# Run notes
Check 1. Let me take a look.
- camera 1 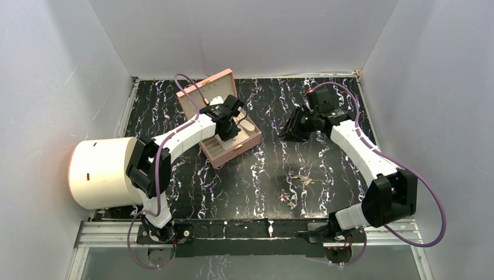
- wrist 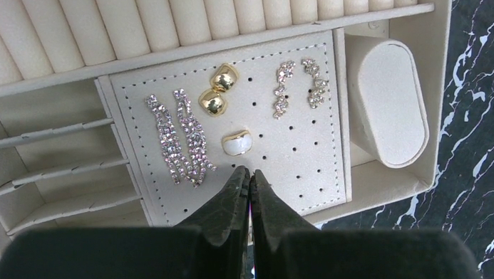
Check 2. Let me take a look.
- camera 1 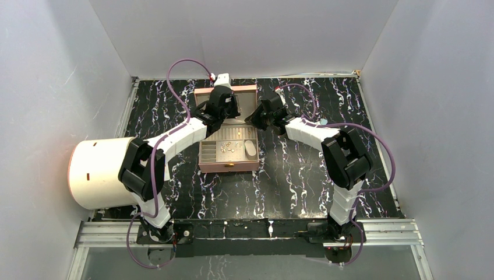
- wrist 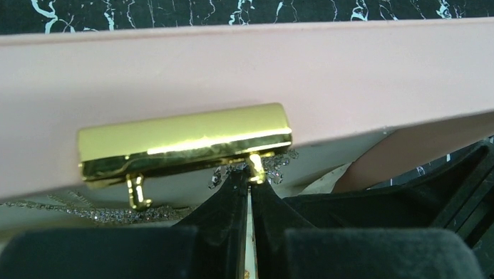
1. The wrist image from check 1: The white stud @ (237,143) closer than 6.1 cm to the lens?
no
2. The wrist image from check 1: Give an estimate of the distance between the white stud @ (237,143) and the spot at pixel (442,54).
10.9 cm
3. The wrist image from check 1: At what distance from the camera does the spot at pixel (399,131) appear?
15.8 cm
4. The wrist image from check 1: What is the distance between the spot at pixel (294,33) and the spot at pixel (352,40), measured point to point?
3.3 cm
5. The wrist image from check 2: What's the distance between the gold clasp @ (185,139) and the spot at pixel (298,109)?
4.2 cm
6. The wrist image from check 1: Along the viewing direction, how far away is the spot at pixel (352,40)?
14.8 cm
